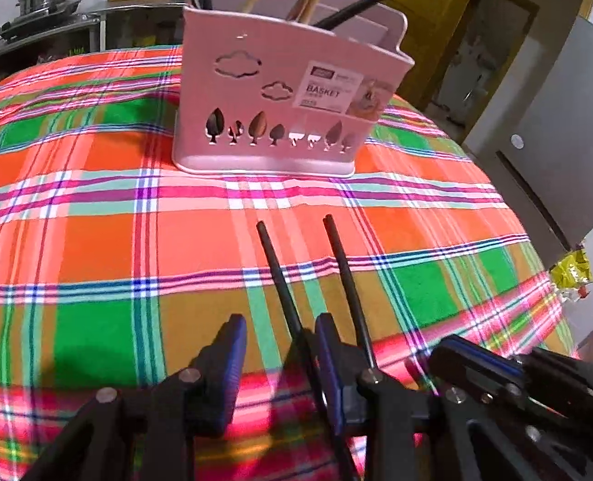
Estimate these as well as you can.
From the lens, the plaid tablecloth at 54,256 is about 108 millimetres away.
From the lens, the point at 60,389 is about 77 millimetres away.
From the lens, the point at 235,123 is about 164 millimetres away.
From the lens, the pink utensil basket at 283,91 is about 151 millimetres away.
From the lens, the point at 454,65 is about 2559 millimetres away.
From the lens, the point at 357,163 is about 238 millimetres away.
